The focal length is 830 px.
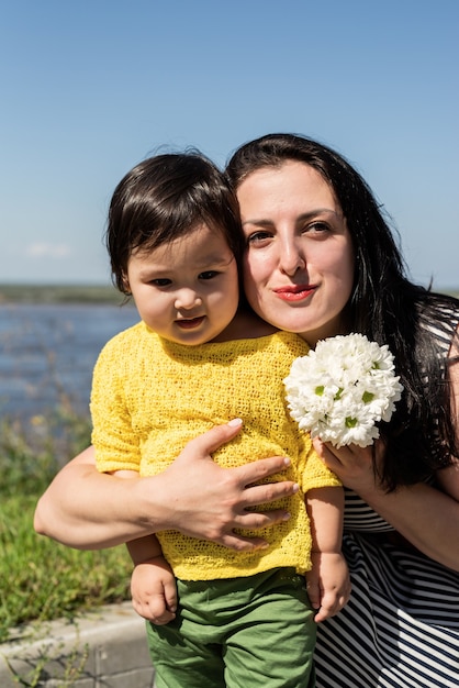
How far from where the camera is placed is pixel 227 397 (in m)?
2.26

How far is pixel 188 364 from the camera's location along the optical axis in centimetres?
232

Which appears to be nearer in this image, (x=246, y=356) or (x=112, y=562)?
(x=246, y=356)

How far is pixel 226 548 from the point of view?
225 centimetres

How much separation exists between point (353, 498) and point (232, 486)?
49cm

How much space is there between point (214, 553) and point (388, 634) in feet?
2.08

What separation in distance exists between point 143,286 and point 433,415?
0.90 m

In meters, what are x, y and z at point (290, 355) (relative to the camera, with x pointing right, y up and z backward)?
(0.17, -0.03, -2.31)

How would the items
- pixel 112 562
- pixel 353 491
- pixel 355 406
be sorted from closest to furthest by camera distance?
1. pixel 355 406
2. pixel 353 491
3. pixel 112 562

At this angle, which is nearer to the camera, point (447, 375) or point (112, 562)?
point (447, 375)

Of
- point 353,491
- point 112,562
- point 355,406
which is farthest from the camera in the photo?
point 112,562

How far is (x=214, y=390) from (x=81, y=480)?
20.3 inches

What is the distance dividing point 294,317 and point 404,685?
3.73ft

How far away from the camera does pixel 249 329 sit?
2.39 metres

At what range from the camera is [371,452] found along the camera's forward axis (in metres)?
2.29

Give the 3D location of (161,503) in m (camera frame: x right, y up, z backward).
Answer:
(-0.18, -0.42, -2.18)

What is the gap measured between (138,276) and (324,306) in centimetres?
52

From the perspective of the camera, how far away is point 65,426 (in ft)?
22.0

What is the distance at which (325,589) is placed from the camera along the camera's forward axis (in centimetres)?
226

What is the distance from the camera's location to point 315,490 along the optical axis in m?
2.30

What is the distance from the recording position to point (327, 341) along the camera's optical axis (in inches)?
86.0

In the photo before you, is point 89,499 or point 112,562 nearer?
point 89,499

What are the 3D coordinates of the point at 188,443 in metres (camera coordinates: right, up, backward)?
(-0.11, -0.27, -2.25)
